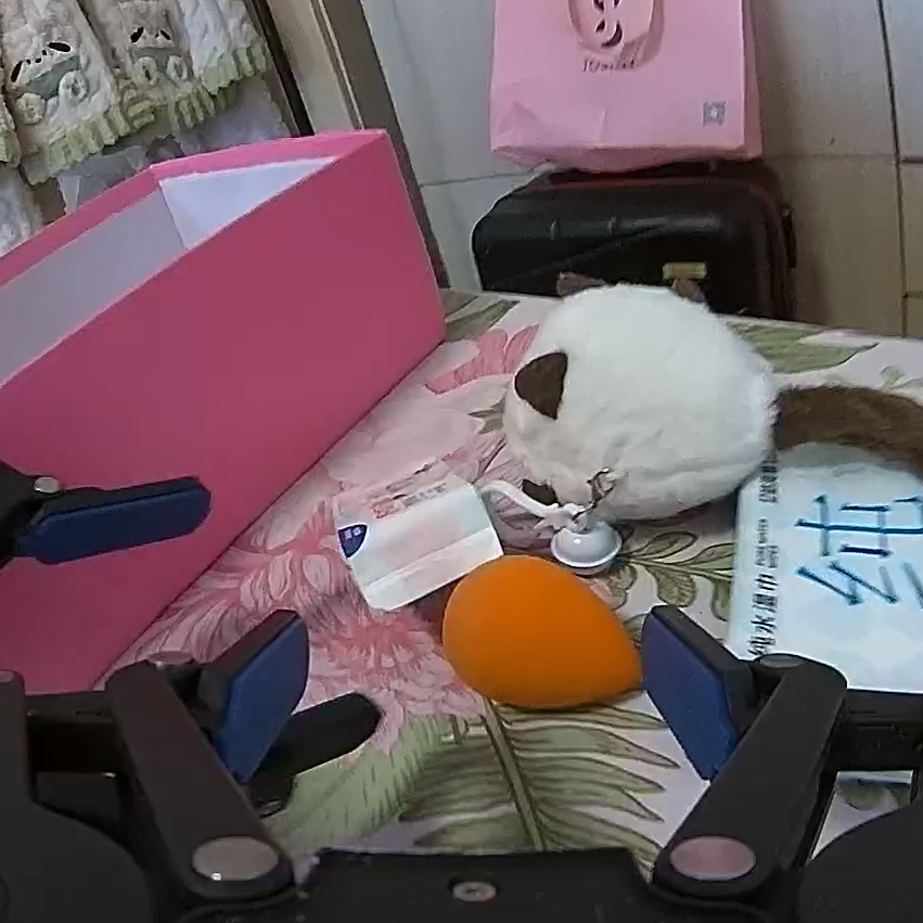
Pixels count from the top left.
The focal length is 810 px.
The distance between the lens and the white plush toy is 22.8 centimeters.
The orange egg-shaped sponge measures 4.3 centimeters across.
Depth-wise, of the white tissue packet and the open pink cardboard box, the nearer is the white tissue packet.
The segment joining the white plush toy at [637, 413] and the open pink cardboard box at [201, 369] has a length of 15.8 centimeters.
In camera coordinates, the orange egg-shaped sponge has a depth of 20.4 centimeters.
